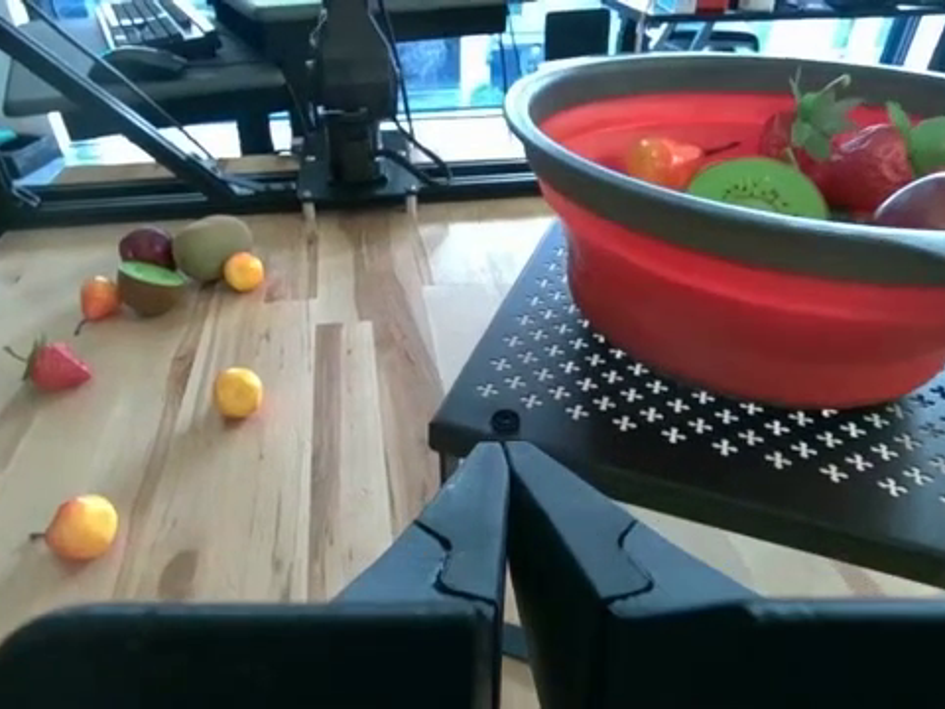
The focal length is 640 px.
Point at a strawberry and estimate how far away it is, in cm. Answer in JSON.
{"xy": [56, 371], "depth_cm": 42.9}
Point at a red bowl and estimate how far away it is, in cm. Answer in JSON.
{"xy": [796, 316], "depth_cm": 16.9}
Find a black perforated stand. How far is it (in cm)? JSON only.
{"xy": [914, 489], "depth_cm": 18.8}
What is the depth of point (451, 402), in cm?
22.1
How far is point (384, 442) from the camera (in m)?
0.399
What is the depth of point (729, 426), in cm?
21.1
